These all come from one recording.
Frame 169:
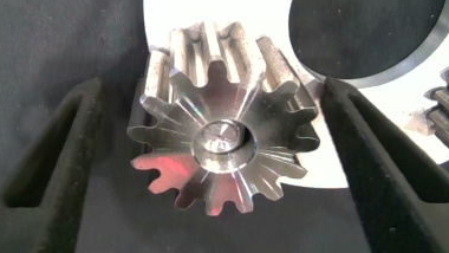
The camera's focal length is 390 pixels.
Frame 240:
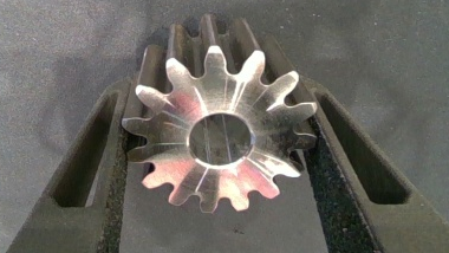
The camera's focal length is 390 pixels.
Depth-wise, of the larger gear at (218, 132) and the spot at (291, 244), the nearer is the larger gear at (218, 132).
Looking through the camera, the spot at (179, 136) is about 10.0 centimeters away.
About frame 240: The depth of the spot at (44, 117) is 14.0 centimeters.
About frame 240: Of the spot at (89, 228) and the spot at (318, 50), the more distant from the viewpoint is the spot at (318, 50).
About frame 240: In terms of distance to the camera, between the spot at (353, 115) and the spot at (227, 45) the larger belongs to the spot at (353, 115).
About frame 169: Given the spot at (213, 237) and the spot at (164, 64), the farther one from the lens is the spot at (213, 237).
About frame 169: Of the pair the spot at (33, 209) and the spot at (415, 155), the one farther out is the spot at (415, 155).
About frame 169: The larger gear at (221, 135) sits 10.8 centimeters from the camera.
